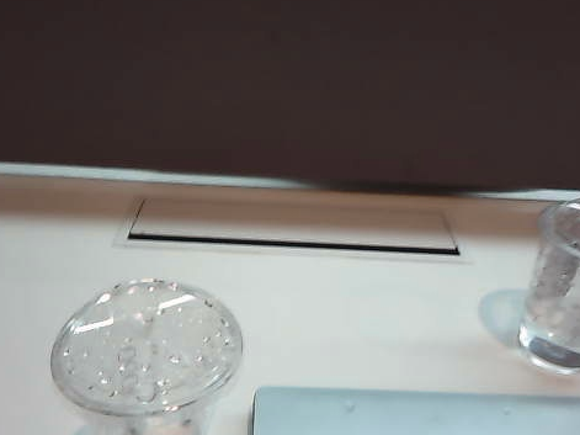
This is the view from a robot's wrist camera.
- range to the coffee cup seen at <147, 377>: 25.5cm.
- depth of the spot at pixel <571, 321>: 45.7cm.
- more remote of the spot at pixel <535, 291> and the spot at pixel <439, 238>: The spot at pixel <439, 238>.
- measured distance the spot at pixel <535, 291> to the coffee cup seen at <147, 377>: 35.1cm.
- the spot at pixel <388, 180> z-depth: 74.6cm.
